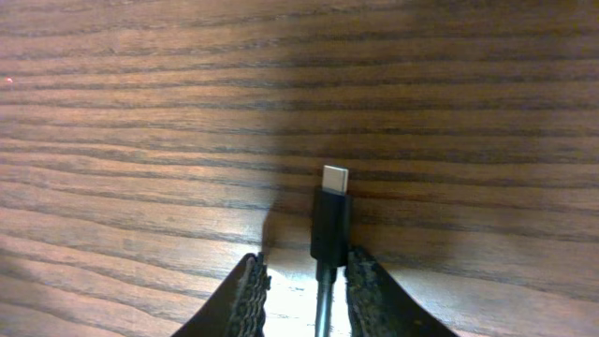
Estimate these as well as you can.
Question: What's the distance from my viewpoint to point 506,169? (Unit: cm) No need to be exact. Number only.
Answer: 8

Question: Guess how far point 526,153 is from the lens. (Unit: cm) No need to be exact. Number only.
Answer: 8

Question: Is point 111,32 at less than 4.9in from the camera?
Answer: yes

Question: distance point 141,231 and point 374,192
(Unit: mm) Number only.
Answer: 84

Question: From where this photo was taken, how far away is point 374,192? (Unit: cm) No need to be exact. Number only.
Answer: 9

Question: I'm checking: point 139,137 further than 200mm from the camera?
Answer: no

